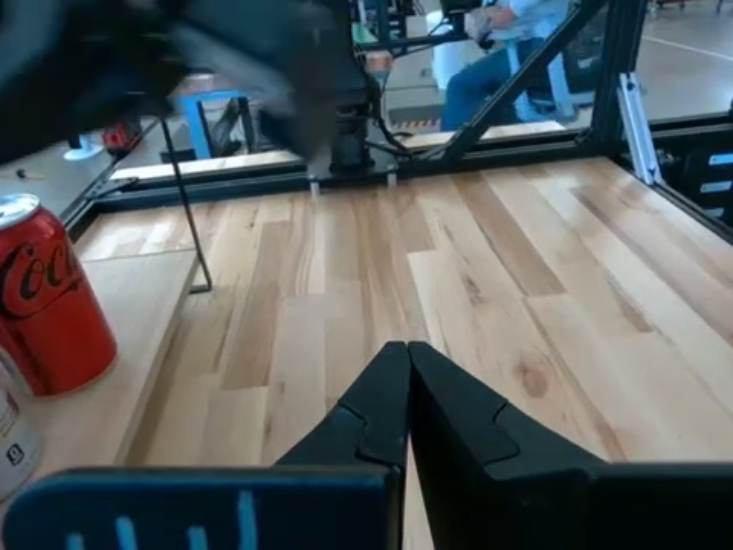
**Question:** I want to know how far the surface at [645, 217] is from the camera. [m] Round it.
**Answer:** 0.55 m.

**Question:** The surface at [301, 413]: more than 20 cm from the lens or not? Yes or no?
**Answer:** Yes.

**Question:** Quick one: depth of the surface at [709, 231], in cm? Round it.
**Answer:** 51 cm.

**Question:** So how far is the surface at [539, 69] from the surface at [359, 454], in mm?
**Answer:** 681 mm.

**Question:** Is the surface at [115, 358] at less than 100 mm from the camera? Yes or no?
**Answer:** No.

